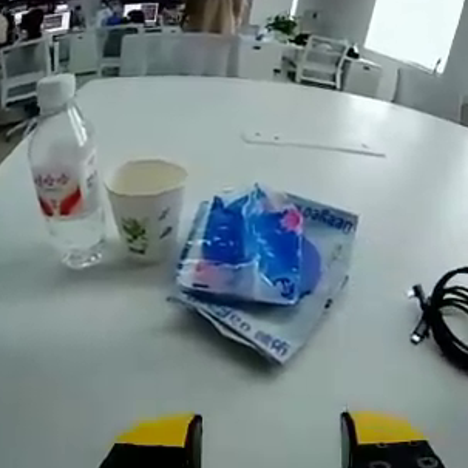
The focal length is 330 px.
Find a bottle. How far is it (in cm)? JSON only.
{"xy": [62, 144], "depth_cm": 19.4}
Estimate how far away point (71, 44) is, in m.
2.64
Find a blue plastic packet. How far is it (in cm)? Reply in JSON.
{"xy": [243, 252], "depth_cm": 26.7}
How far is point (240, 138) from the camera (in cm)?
54.8
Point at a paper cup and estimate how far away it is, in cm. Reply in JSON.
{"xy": [150, 221], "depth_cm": 25.7}
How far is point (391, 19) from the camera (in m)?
3.13
